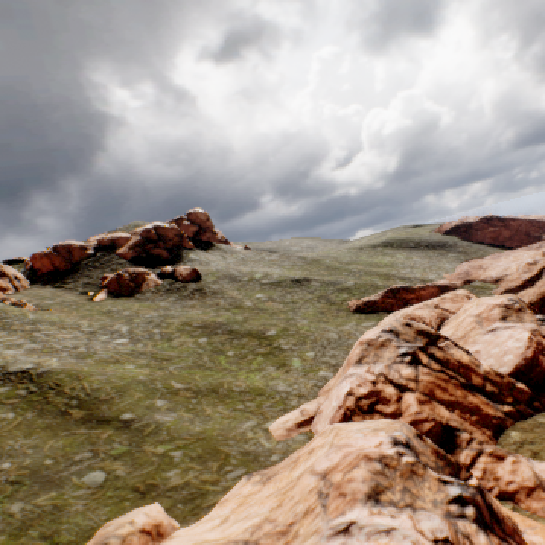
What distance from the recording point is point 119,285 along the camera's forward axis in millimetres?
70415

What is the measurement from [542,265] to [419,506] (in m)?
58.1

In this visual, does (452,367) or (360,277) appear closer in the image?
(452,367)

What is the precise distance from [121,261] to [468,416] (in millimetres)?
58883

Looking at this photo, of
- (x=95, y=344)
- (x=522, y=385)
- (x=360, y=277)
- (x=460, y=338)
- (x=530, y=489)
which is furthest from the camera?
(x=360, y=277)

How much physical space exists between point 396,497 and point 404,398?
1298 cm

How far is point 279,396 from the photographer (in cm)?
3936

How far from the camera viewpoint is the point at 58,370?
4124 cm

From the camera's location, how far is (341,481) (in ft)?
66.7

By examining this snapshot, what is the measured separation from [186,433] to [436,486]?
19.5 m

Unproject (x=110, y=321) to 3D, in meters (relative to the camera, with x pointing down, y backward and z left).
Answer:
(5.97, -59.11, 17.89)

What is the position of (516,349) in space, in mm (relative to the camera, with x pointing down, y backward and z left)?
(6520, -37732, -20488)

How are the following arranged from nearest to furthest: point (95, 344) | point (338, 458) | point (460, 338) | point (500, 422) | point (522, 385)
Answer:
point (338, 458), point (500, 422), point (522, 385), point (460, 338), point (95, 344)

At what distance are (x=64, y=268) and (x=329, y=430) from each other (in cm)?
6192

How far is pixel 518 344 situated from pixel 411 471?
76.9 ft

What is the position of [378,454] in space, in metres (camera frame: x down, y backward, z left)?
(8.17, -20.75, -4.75)

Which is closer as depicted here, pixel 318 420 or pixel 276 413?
pixel 318 420

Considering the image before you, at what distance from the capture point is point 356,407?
30189 millimetres

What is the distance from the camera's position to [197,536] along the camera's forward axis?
23.2 metres

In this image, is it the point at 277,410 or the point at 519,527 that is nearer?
the point at 519,527

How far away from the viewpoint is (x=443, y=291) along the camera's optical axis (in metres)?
65.8

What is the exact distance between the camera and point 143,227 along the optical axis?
268 ft

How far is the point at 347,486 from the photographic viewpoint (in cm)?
1987
